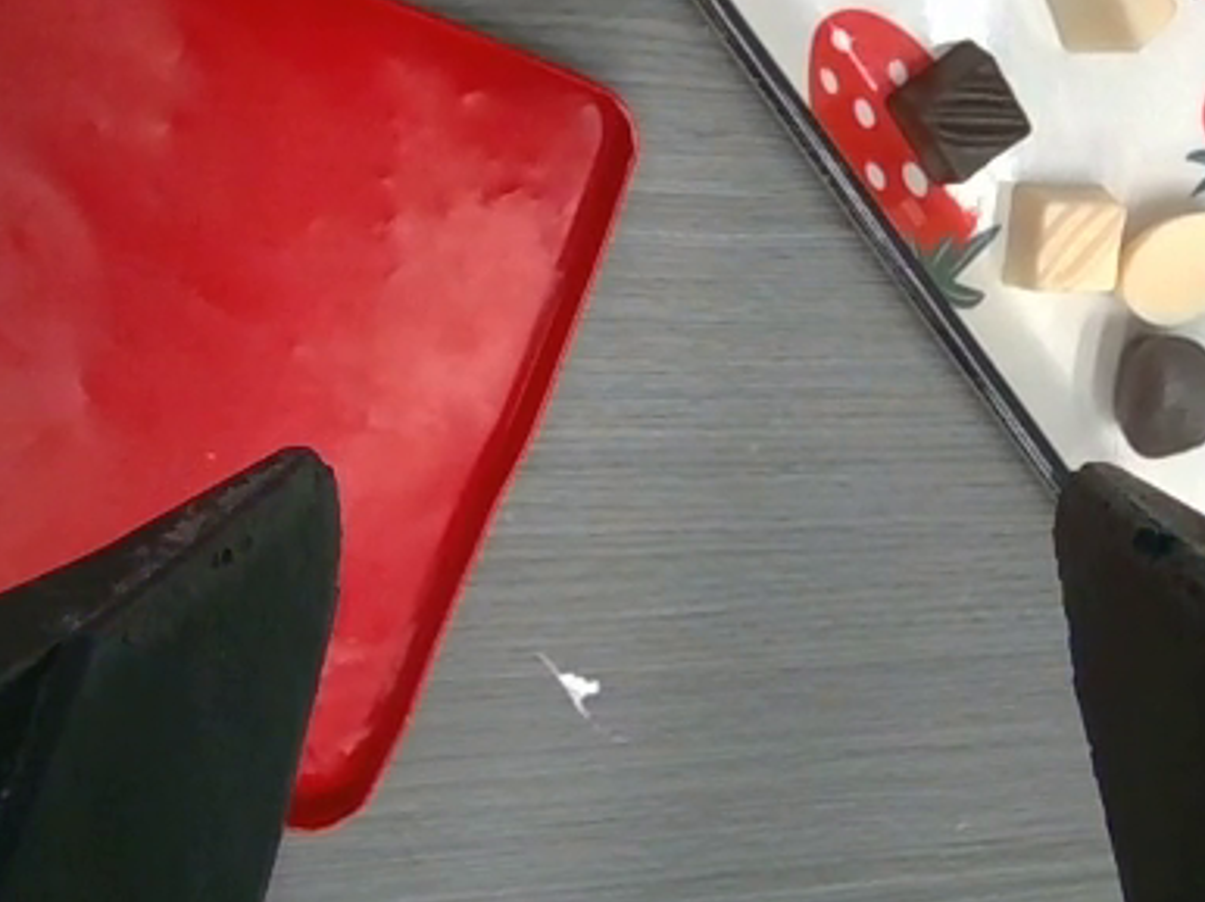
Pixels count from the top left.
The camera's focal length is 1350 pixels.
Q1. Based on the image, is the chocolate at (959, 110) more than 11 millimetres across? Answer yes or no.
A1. Yes

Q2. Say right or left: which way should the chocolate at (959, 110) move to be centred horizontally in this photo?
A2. Left

